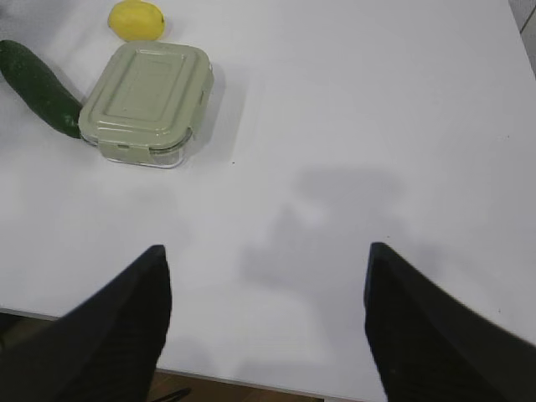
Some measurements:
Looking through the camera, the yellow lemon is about 48.4 cm away.
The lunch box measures 10.9 cm across.
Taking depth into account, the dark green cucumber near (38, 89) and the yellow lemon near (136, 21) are 14.2 cm apart.
